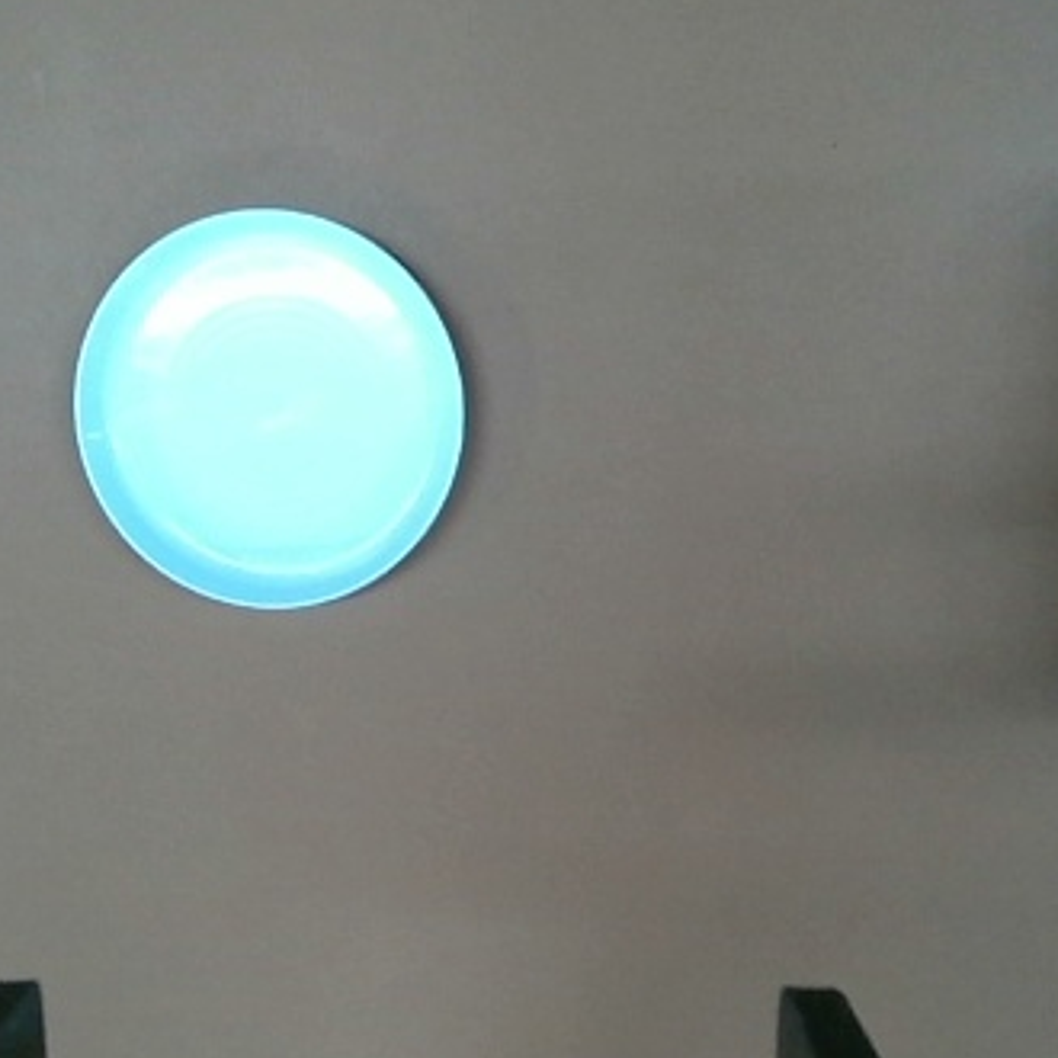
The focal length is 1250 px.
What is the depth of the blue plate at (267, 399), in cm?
58.7
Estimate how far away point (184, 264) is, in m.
0.582
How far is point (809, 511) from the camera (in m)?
0.589
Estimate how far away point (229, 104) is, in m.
0.575
